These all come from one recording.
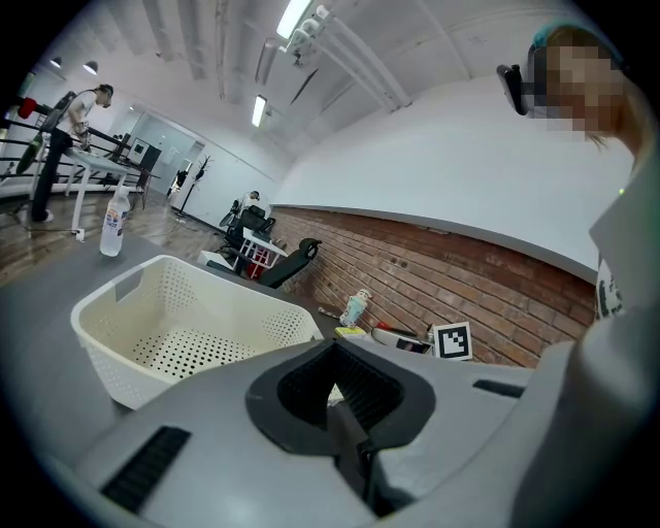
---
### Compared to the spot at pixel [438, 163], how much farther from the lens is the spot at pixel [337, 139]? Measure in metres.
approximately 1.496 metres

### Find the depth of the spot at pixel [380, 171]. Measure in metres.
approximately 1.041 metres

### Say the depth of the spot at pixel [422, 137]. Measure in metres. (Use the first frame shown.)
approximately 0.841 metres

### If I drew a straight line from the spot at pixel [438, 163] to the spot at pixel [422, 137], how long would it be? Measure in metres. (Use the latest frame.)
approximately 0.369 metres

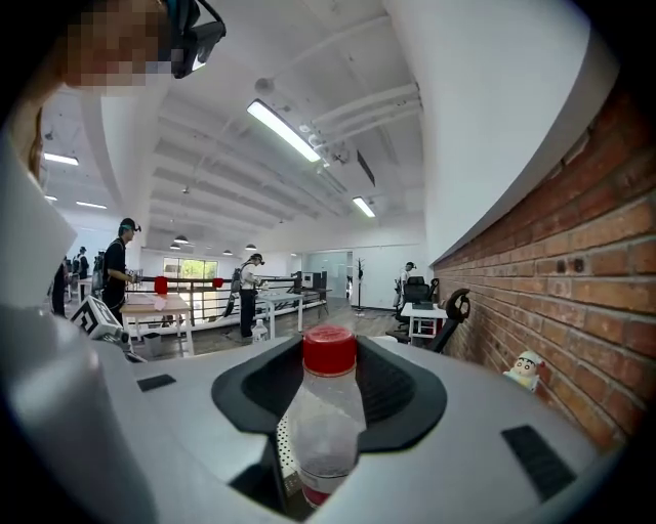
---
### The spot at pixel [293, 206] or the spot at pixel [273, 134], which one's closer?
the spot at pixel [273, 134]

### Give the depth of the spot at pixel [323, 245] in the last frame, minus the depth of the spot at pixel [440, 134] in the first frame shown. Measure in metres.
5.336 metres

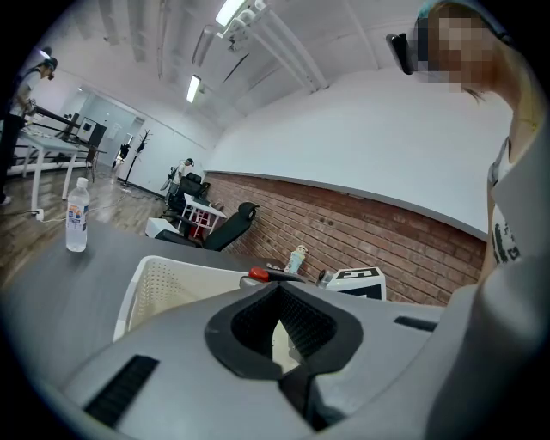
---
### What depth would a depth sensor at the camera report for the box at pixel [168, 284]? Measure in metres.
approximately 0.226 metres

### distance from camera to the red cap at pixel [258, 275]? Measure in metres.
approximately 0.196 metres

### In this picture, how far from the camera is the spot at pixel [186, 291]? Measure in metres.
approximately 0.253 metres

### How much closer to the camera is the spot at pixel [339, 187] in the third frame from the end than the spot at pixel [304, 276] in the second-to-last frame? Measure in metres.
3.112 metres

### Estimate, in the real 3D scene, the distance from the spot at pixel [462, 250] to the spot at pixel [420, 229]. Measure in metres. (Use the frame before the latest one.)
approximately 3.694 metres

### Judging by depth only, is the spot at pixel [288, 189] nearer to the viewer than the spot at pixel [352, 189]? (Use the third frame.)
nope

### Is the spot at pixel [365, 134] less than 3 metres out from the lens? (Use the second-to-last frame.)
yep

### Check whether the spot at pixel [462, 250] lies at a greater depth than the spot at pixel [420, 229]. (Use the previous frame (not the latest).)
nope

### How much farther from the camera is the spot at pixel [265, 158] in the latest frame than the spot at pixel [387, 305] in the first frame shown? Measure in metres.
0.658 metres

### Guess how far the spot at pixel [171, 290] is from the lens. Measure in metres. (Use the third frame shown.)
approximately 0.232 metres

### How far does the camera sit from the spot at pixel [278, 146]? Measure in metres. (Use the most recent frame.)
approximately 1.353 metres

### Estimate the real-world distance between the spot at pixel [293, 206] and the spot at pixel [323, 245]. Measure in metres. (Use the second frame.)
approximately 1.878 metres

